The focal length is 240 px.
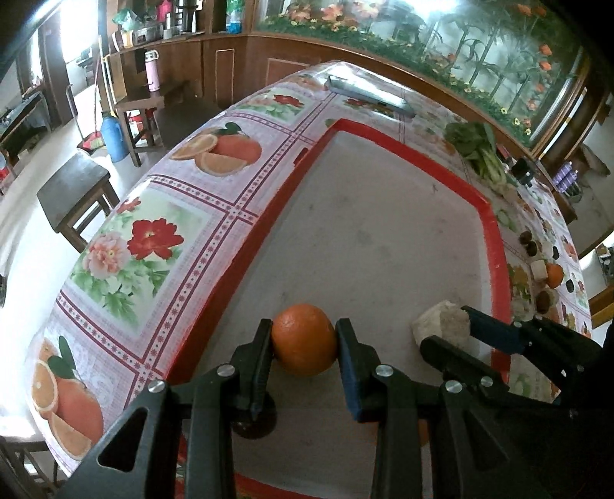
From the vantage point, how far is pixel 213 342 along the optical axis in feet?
0.389

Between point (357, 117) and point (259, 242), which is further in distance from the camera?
point (357, 117)

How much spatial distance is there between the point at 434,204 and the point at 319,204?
13.2cm

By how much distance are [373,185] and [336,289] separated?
116 millimetres

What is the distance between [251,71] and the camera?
954mm

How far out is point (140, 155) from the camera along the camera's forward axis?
1.153 meters

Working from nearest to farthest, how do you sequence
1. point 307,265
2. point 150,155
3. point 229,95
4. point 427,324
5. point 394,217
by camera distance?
point 427,324
point 307,265
point 394,217
point 229,95
point 150,155

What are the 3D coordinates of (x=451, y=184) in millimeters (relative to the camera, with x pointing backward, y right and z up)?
(-216, 165, 90)

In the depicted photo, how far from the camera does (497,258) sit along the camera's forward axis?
0.172m

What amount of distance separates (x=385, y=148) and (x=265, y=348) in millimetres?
227

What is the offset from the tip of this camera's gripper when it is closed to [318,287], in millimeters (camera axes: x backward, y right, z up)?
(-17, 10, 20)

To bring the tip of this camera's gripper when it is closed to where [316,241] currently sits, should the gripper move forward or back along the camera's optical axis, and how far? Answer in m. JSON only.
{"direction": "forward", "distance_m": 0.033}

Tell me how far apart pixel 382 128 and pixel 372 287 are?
249mm

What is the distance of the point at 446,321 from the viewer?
120 mm

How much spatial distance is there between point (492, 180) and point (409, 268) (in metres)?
0.287

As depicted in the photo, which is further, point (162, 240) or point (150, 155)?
point (150, 155)

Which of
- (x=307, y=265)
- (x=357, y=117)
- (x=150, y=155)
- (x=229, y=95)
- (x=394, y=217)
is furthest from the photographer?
(x=150, y=155)

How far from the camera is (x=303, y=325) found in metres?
0.100

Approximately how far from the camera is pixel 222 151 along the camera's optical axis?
0.604 feet

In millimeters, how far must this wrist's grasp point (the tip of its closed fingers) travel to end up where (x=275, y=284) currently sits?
31

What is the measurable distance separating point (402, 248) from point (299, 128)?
0.558 ft

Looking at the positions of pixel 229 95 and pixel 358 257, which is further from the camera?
pixel 229 95

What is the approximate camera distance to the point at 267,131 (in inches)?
8.39

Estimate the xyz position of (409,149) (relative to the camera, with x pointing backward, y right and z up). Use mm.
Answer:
(-210, 111, 121)

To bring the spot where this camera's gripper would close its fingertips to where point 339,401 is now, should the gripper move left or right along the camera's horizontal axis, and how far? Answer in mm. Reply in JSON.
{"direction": "right", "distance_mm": 21}

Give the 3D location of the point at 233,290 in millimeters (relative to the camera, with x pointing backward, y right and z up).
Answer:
(-124, -38, -14)

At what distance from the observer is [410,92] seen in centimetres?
41.8
